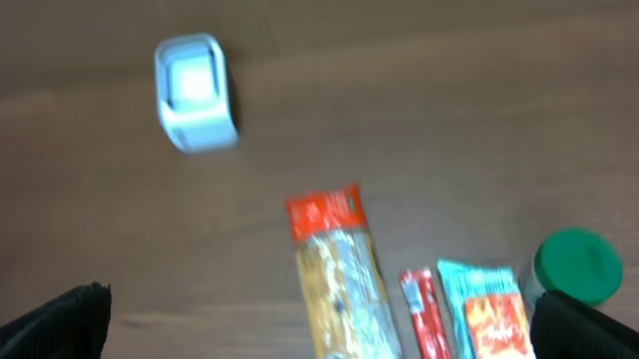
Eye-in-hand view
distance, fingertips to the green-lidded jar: 367 mm
